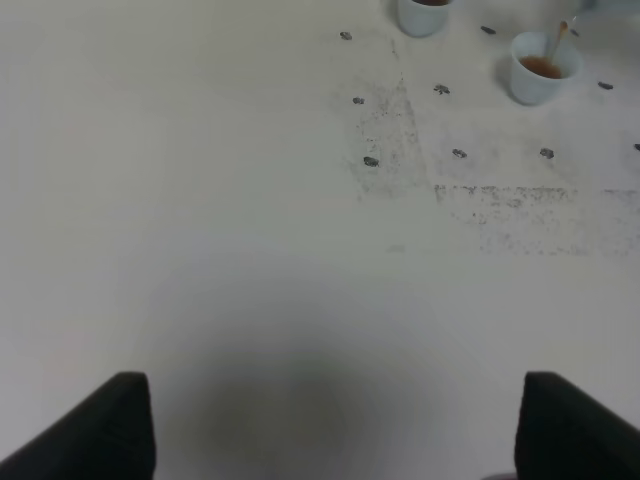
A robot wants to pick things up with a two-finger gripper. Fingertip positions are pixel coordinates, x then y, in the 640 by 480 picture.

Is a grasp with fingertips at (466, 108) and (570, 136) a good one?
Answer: No

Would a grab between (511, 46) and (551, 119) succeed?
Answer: Yes

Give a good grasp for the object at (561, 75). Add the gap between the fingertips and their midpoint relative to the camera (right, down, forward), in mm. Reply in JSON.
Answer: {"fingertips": [[489, 61], [578, 101]], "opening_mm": 80, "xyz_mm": [173, -135, 509]}

